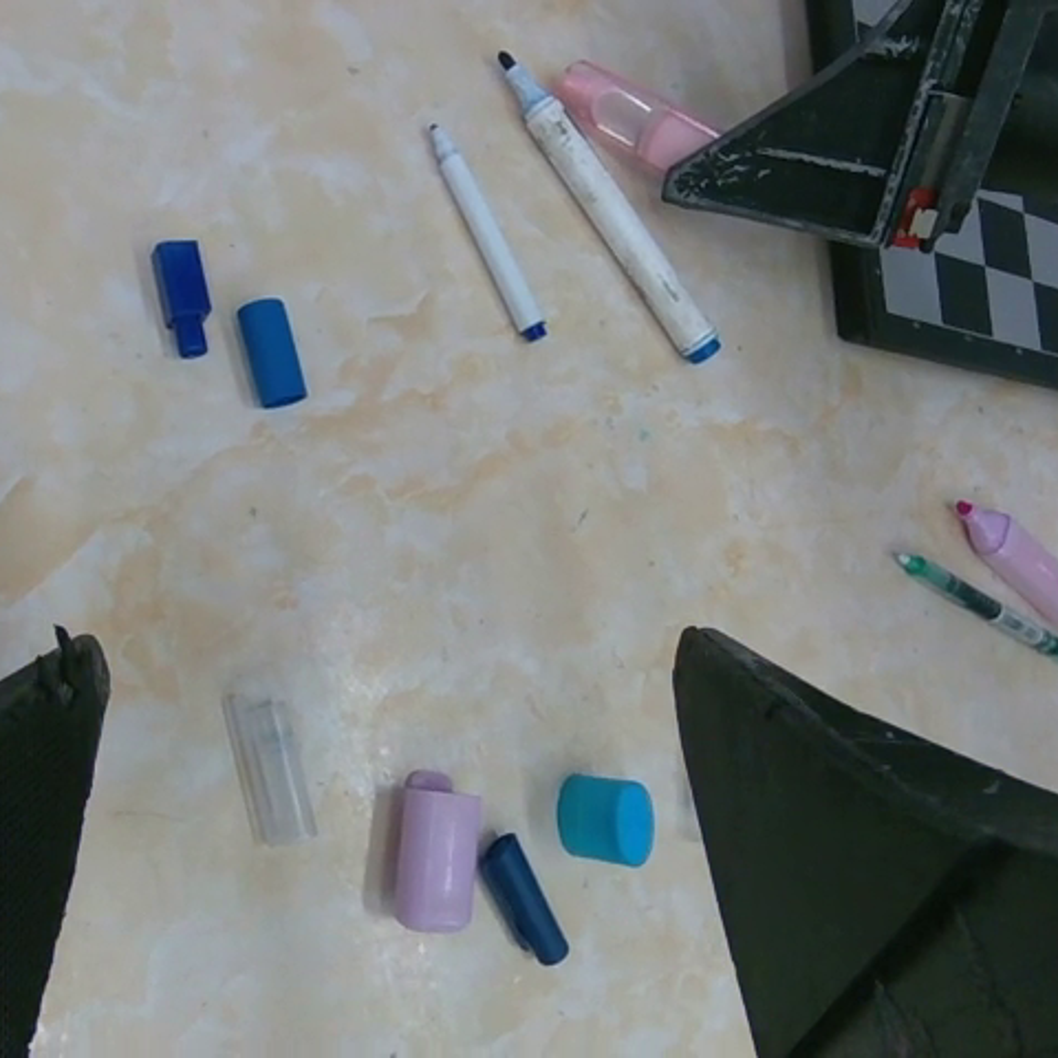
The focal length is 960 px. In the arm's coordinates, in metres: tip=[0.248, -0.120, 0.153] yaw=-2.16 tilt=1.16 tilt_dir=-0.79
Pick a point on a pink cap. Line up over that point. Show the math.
Pink cap: pixel (631, 120)
Spot straight below the gripper: (193, 705)
Offset right in the image: about 0.154 m
Offset up in the image: about 0.230 m
Image right, in the arm's axes = (cos(yaw), sin(yaw)) = (cos(-2.16), sin(-2.16)) = (-0.556, -0.831)
Image up, in the arm's axes = (-sin(yaw), cos(yaw)) = (0.831, -0.556)
Move = offset right * image right + offset up * image up = 0.154 * (-0.556, -0.831) + 0.230 * (0.831, -0.556) = (0.106, -0.256) m
Goal = tip + move = (0.248, -0.120) + (0.106, -0.256) = (0.354, -0.376) m
Length of the move = sqrt(0.106^2 + (-0.256)^2) = 0.277 m
Lined up before the move (within 0.02 m)? 0.277 >= 0.02, so no
